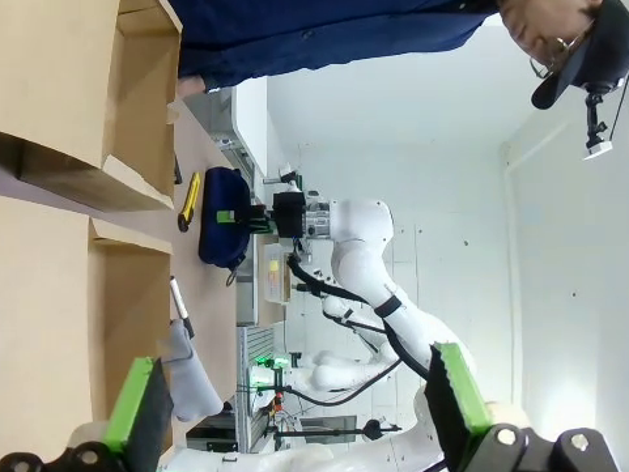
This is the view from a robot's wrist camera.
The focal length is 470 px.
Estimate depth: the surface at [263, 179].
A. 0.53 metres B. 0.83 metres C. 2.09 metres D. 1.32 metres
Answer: C
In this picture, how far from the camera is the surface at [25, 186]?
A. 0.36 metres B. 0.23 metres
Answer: A
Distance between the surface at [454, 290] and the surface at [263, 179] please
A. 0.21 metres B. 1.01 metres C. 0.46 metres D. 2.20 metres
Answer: D
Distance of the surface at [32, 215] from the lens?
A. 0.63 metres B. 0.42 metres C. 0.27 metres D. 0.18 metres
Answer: C
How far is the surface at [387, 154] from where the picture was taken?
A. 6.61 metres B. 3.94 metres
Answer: B
